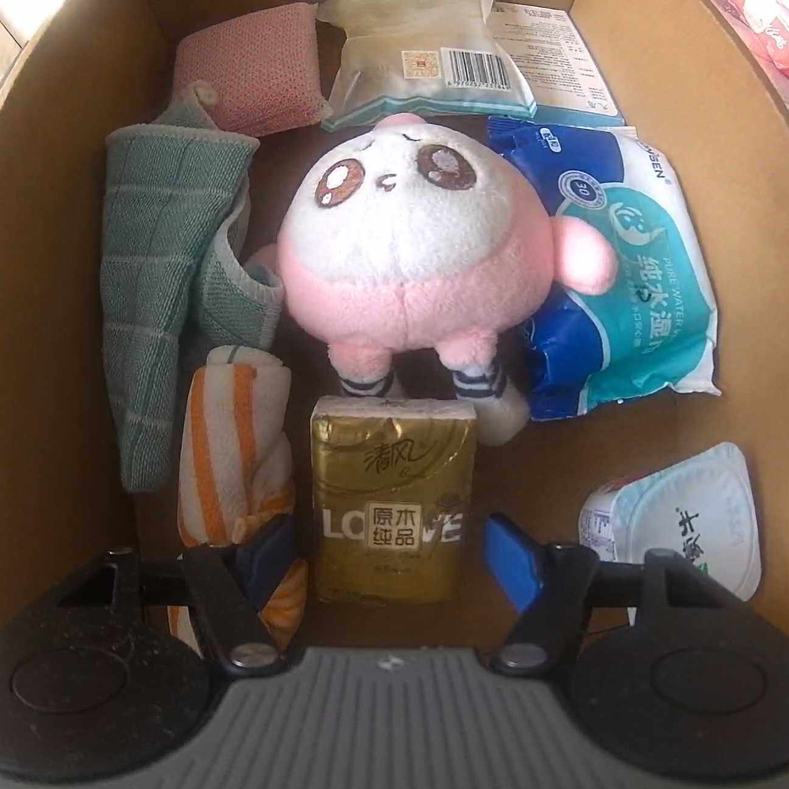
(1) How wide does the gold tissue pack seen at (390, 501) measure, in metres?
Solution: 0.047
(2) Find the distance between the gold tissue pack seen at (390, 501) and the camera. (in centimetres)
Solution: 13.3
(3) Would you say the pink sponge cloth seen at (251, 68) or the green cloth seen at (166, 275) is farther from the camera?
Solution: pink sponge cloth
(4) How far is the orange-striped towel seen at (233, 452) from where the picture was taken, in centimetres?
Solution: 14.2
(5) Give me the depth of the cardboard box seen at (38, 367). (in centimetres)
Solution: 12.2
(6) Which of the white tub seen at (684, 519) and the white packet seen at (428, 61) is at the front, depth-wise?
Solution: white tub
